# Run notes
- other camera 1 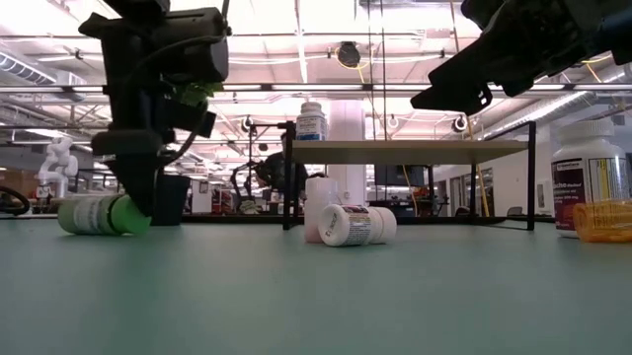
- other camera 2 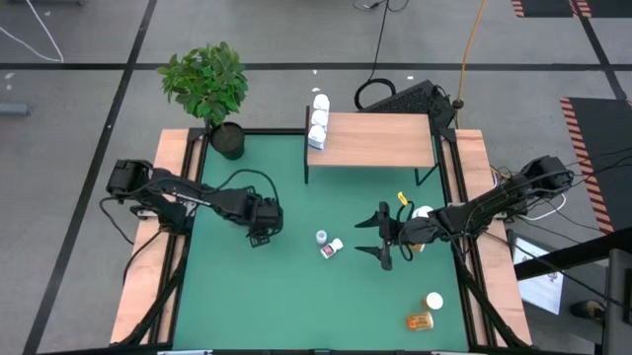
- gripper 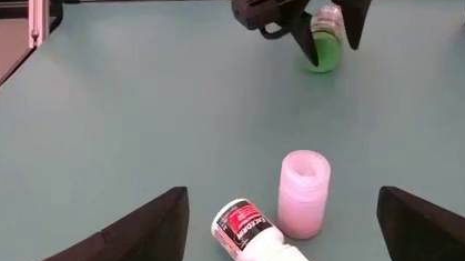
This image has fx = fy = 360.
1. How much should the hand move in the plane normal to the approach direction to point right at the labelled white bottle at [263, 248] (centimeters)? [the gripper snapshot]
The sideways and vertical offset from the gripper's axis to the labelled white bottle at [263, 248] is 0.1 centimetres left and 8.3 centimetres down.
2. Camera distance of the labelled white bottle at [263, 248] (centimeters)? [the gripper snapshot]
The range from the camera to the labelled white bottle at [263, 248] is 21.8 centimetres.
